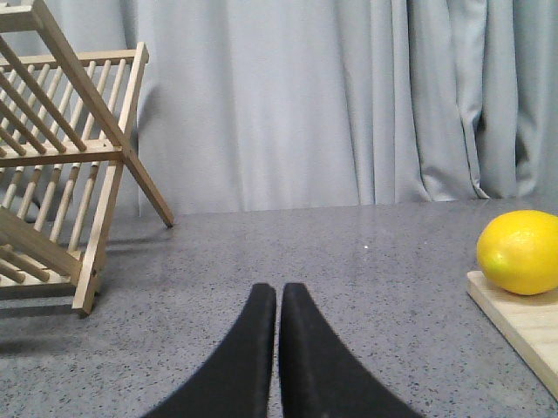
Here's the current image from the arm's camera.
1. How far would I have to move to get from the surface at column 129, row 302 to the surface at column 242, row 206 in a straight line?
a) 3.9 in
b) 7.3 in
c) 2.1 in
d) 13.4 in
d)
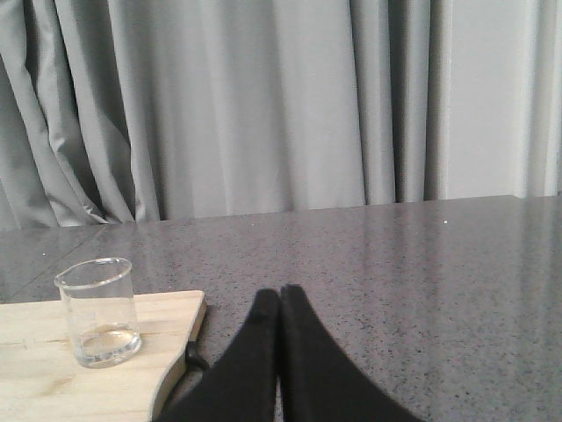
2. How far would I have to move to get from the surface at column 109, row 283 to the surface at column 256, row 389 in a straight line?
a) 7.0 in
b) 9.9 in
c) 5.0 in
b)
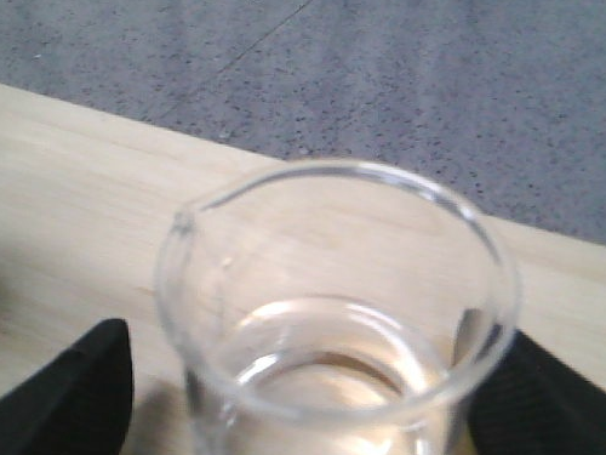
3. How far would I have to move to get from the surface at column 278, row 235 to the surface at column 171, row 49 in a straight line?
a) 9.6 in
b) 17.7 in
a)
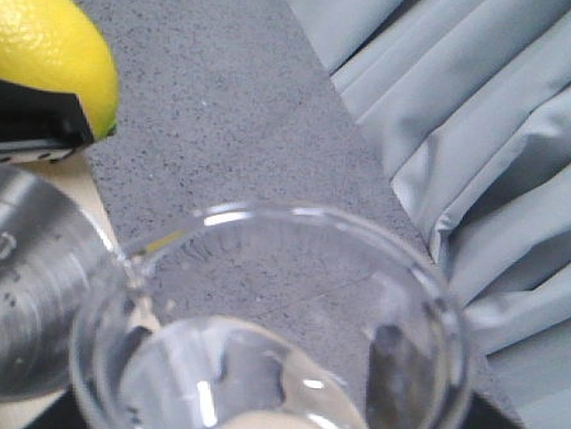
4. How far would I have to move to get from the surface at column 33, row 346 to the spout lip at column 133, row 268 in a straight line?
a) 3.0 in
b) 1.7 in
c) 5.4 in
b)
